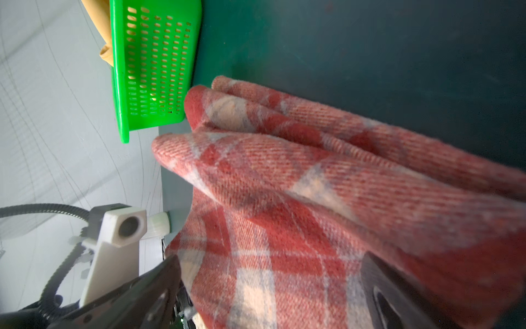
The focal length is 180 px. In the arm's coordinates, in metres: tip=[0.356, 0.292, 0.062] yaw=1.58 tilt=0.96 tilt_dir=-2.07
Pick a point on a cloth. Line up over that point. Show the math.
Cloth: pixel (318, 184)
Where the gripper would land: (300, 248)
Error right in the picture ≈ 0.020 m
Error up in the picture ≈ 0.040 m
Picture right, in the arm's axes = (cos(yaw), sin(yaw)) = (cos(1.58), sin(1.58)) = (-0.009, 1.000)
Picture up, in the arm's axes = (-sin(yaw), cos(yaw)) = (-1.000, -0.009)
Move = error right * picture right + error up * picture up = 0.020 * (-0.009, 1.000) + 0.040 * (-1.000, -0.009) = (-0.040, 0.020) m
New position = tip + move = (0.356, 0.292) + (-0.040, 0.020) = (0.316, 0.312) m
Length of the move = sqrt((-0.040)^2 + 0.020^2) = 0.045 m
Lined up to begin with (within 0.02 m)? 0.045 >= 0.02, so no
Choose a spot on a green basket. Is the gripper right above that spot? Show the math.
Green basket: pixel (154, 26)
Where the gripper would land: (300, 248)
Error right in the picture ≈ -0.190 m
Error up in the picture ≈ 0.192 m
Picture right, in the arm's axes = (cos(yaw), sin(yaw)) = (cos(1.58), sin(1.58)) = (-0.009, 1.000)
Picture up, in the arm's axes = (-sin(yaw), cos(yaw)) = (-1.000, -0.009)
Move = error right * picture right + error up * picture up = -0.190 * (-0.009, 1.000) + 0.192 * (-1.000, -0.009) = (-0.190, -0.192) m
New position = tip + move = (0.356, 0.292) + (-0.190, -0.192) = (0.166, 0.100) m
Length of the move = sqrt((-0.190)^2 + (-0.192)^2) = 0.270 m
Lined up (within 0.02 m)? 0.270 >= 0.02, so no
